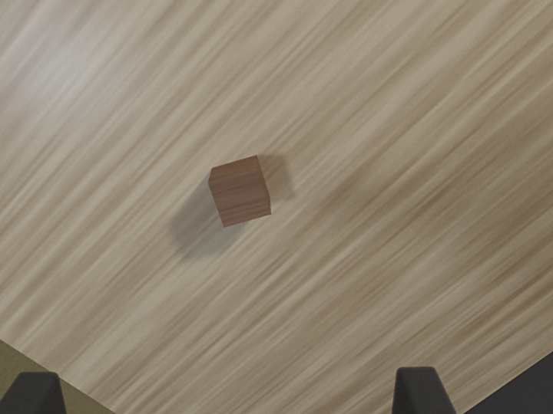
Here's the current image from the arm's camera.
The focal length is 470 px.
**Question:** How far would I have to move to get from the cube near [240, 191] to the spot at [183, 254] in a straight line (centimetres)? Answer in JSON.
**Answer:** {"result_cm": 6}

**Question:** Depth to the cube near [240, 191], please. In centimetres, please. Answer in JSON.
**Answer:** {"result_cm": 22}

**Question:** How far back from the lens is the spot at [168, 65] (centimetres)? Answer in JSON.
**Answer:** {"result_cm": 22}

**Question:** Range to the spot at [529, 47] (centimetres)? Answer in JSON.
**Answer:** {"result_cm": 22}

**Question:** What's the range from the camera to the spot at [234, 409] (centimetres)? Answer in JSON.
**Answer:** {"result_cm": 30}

**Question:** the depth at the spot at [355, 103] (centimetres)? Answer in JSON.
**Answer:** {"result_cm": 23}

**Question:** Where along the depth axis is the spot at [103, 241], counting from the camera (centimetres)? Answer in JSON.
**Answer:** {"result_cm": 25}

